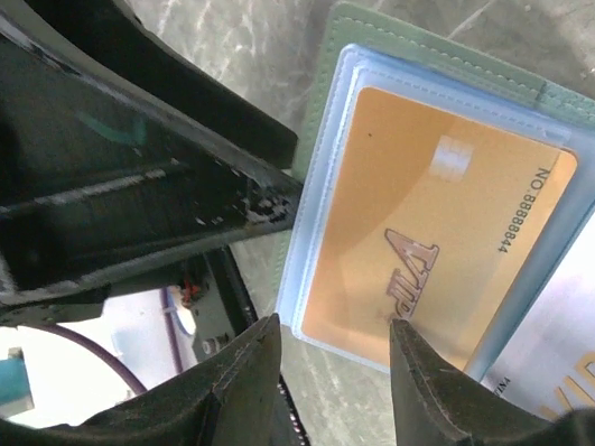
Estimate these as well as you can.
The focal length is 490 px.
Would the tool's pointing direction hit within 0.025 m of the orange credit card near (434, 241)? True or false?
false
